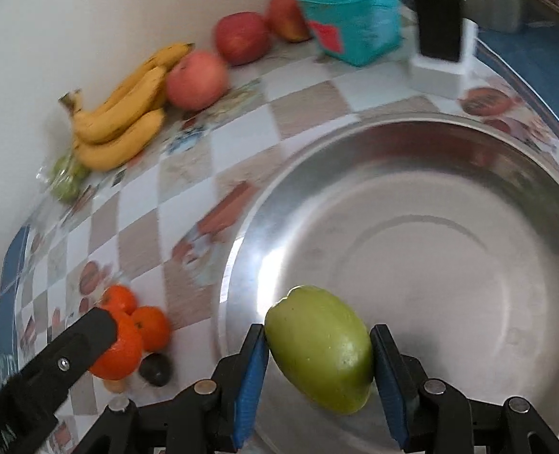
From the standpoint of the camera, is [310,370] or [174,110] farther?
[174,110]

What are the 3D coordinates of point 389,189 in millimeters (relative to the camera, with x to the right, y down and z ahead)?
(73, -26, 185)

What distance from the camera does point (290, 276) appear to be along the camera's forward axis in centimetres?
18.7

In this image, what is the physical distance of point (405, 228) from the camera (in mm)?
172

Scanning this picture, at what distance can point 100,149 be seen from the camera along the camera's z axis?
0.333 meters

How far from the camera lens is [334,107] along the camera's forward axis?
23.8cm

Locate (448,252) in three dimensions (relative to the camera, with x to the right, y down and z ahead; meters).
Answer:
(0.101, 0.014, 0.155)

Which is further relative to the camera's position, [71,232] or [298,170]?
[71,232]

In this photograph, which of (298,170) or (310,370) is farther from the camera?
(298,170)

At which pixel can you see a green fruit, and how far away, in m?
(322,349), 0.090 m

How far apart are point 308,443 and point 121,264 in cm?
24.0

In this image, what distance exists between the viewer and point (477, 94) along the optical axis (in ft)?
0.628

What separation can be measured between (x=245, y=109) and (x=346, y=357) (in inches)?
10.22

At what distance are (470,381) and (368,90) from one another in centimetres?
24.1

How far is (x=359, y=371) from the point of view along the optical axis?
8.9 centimetres

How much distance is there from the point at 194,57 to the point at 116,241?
21.6 cm

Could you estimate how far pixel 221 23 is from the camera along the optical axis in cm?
30.0

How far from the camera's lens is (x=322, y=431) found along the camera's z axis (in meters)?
0.135
